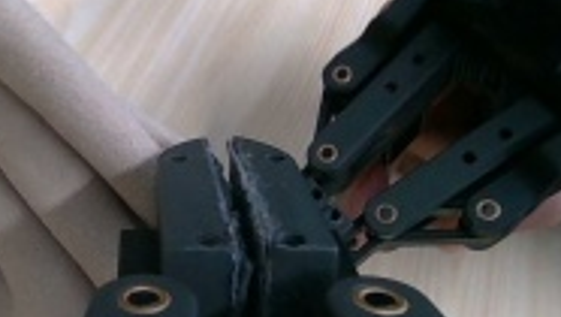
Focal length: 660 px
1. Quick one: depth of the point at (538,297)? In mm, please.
~283 mm
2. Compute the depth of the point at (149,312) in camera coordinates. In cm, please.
~6.8 cm
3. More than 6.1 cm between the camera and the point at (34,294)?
yes
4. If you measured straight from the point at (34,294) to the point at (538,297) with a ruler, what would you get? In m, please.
~0.220 m
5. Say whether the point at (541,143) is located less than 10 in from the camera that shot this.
yes
